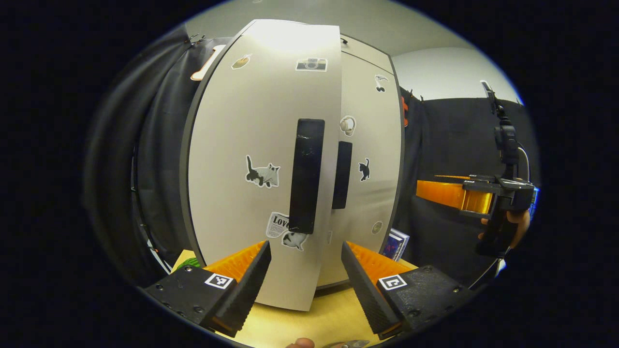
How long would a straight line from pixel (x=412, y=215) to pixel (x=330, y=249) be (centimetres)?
79.4
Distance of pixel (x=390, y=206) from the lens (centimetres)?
37.0
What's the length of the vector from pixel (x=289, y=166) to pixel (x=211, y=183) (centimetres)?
13.1
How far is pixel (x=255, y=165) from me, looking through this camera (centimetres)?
21.5
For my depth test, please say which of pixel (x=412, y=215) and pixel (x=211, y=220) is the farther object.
pixel (x=412, y=215)
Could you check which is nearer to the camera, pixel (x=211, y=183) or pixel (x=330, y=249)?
pixel (x=211, y=183)
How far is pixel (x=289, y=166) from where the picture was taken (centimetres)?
21.7
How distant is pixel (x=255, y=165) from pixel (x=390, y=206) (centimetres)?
35.2
